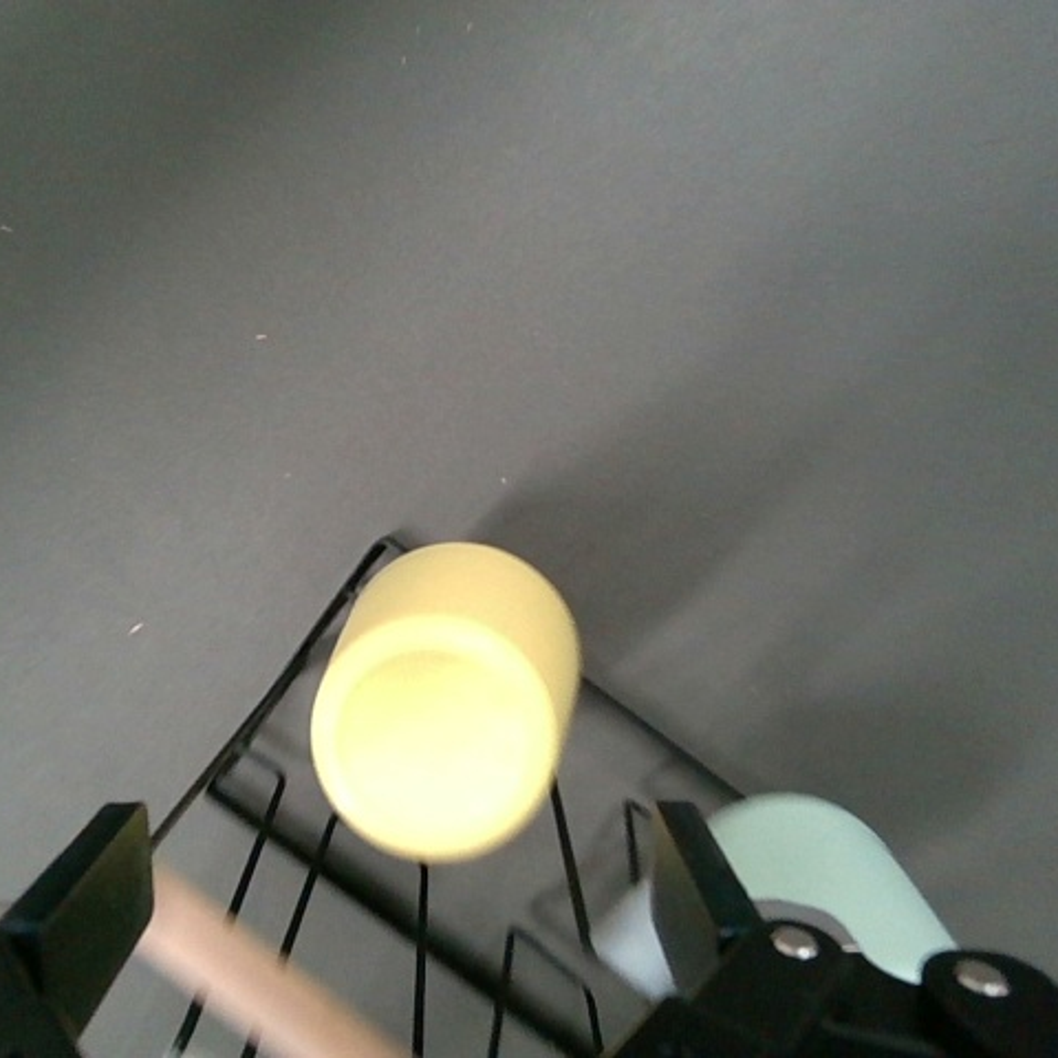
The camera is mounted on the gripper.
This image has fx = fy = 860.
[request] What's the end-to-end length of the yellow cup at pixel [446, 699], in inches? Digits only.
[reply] 3.3
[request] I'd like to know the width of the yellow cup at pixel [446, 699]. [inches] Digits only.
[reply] 2.2
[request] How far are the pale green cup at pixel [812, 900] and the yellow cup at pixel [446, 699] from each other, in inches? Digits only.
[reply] 4.8
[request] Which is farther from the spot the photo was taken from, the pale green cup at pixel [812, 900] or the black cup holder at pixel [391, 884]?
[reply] black cup holder
